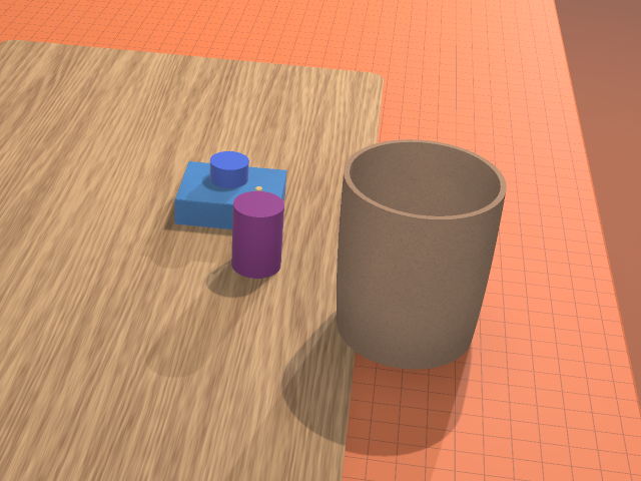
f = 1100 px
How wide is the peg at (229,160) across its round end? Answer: about 27 mm
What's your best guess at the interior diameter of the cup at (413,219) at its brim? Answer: about 84 mm
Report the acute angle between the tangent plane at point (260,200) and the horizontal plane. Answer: about 0 degrees
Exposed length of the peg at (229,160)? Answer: about 14 mm
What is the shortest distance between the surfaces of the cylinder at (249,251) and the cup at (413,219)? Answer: about 49 mm
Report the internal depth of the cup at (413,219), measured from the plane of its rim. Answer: about 98 mm
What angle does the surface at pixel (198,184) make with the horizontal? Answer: about 0 degrees
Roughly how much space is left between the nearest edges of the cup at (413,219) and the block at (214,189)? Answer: about 83 mm
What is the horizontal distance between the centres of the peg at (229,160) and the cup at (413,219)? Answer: about 178 mm
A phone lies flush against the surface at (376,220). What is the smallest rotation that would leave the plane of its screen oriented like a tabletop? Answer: about 90 degrees
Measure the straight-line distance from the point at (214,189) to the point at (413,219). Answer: about 215 mm
